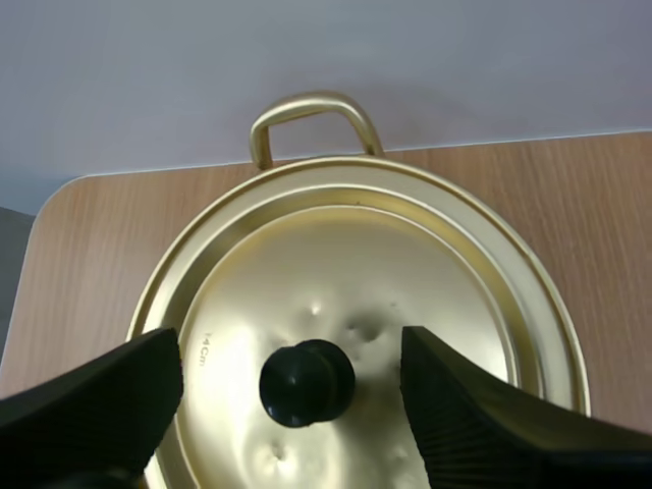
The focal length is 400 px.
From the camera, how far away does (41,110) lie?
0.204 meters

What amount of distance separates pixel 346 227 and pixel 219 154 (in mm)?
134

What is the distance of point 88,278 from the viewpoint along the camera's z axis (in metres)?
0.280

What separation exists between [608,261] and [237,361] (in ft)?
0.598

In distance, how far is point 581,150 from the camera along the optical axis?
0.210 meters

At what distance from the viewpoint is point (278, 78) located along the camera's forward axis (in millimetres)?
175

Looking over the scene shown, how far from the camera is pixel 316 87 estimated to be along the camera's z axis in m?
0.181

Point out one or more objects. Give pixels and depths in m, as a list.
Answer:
- black knob (305, 383): 0.116 m

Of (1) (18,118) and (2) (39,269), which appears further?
(2) (39,269)

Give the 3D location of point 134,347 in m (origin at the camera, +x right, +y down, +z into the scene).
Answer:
(-0.048, 0.025, 0.094)

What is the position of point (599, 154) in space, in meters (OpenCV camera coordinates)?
(0.140, -0.047, 0.207)

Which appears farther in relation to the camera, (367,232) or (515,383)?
(367,232)

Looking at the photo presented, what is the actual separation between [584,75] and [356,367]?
15.3 cm

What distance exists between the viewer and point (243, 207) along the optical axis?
168 millimetres

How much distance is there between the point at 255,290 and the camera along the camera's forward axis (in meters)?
0.161

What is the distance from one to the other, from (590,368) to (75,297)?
320mm

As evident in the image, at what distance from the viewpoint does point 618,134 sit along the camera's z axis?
0.678 feet

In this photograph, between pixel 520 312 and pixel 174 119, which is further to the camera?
pixel 174 119
